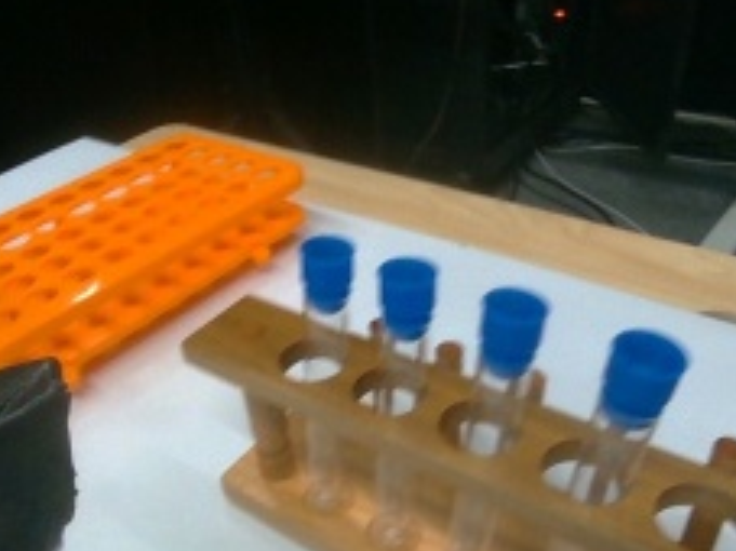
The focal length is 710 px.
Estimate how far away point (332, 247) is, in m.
0.20
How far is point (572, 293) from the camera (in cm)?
38.3
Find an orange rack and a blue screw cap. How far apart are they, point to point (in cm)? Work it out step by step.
Orange rack: pixel (76, 270), depth ≈ 36.2 cm
Blue screw cap: pixel (646, 361), depth ≈ 15.2 cm
Difference in the image plane ≈ 20.6 cm
Depth difference = 36.2 − 15.2 = 21.0 cm
Distance = √(difference in the image plane² + depth difference²) = √(20.6² + 21.0²) = 29.4 cm
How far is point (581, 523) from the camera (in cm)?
16.8
